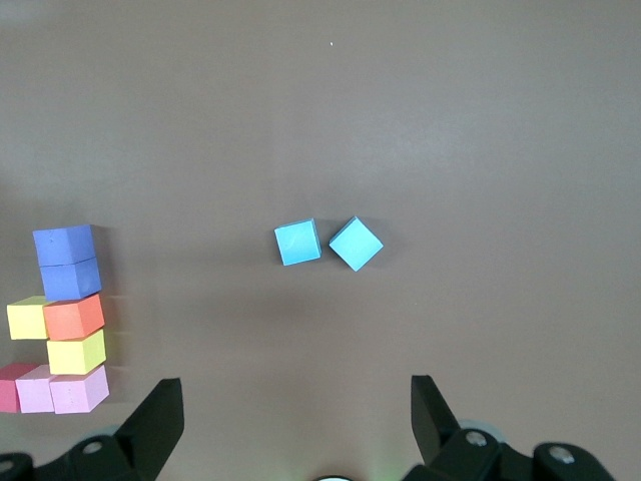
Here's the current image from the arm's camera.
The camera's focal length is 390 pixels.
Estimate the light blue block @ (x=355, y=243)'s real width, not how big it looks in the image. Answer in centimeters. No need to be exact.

about 6 cm

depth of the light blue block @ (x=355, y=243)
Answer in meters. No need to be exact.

about 0.61 m

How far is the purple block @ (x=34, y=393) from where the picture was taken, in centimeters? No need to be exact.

about 66 cm

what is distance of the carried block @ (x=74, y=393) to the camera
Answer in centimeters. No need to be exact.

about 66 cm

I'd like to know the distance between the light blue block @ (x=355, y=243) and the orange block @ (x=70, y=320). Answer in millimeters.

about 493 mm

